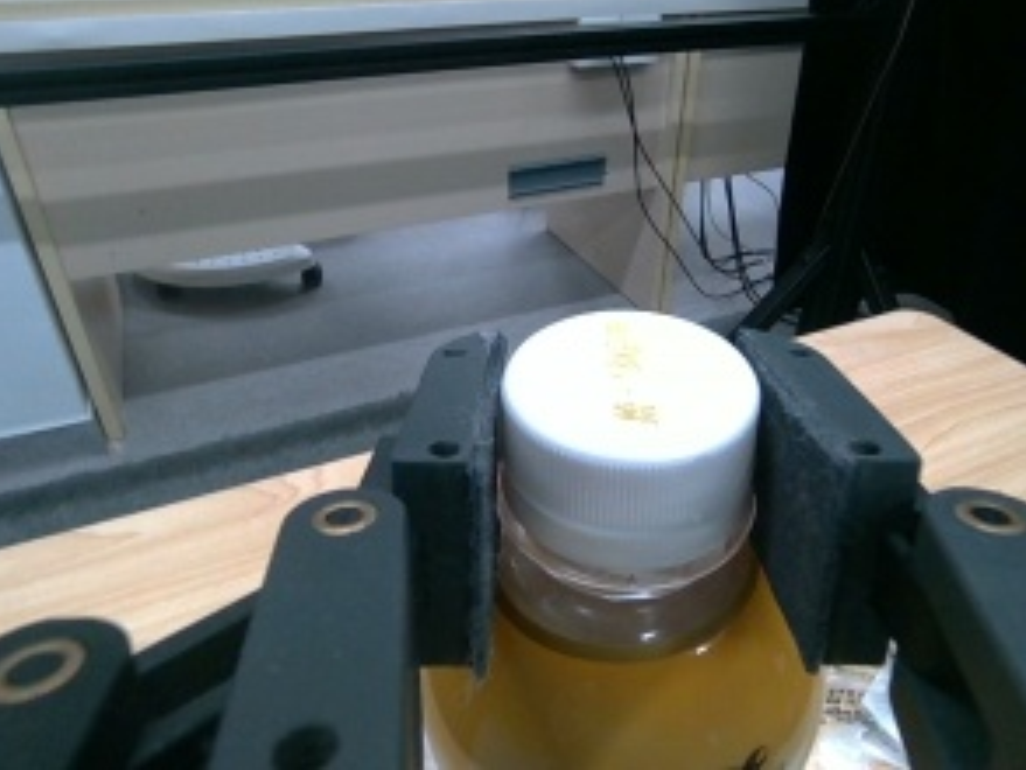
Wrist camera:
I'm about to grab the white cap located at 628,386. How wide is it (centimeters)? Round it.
3cm
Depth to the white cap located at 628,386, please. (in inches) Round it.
3in
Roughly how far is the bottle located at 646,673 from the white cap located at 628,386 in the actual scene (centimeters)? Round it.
3cm
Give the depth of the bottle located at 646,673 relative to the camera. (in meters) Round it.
0.08m
